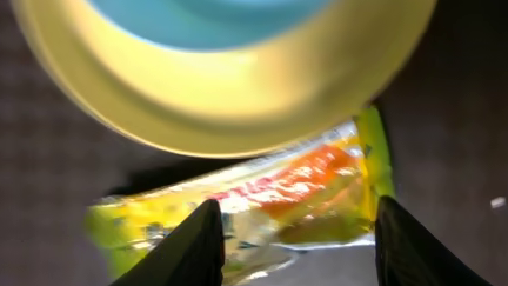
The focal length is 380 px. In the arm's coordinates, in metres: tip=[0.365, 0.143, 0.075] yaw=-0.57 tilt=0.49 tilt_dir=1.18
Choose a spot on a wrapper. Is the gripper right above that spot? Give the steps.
Wrapper: at (273, 191)
Going straight down, the gripper lands at: (307, 183)
Offset right in the picture ≈ -0.014 m
Offset up in the picture ≈ -0.004 m
Picture right, in the arm's axes = (cos(yaw), sin(yaw)) = (cos(-0.57), sin(-0.57)) = (0.842, -0.540)
Picture up, in the arm's axes = (-sin(yaw), cos(yaw)) = (0.540, 0.842)
Move = offset right × picture right + offset up × picture up = -0.014 × (0.842, -0.540) + (-0.004) × (0.540, 0.842) = (-0.014, 0.004) m
Goal = tip + move = (0.365, 0.143) + (-0.014, 0.004) = (0.351, 0.147) m
Distance to move = √((-0.014)² + 0.004²) = 0.015 m
Lined up (within 0.02 m)? 0.015 < 0.02, so yes
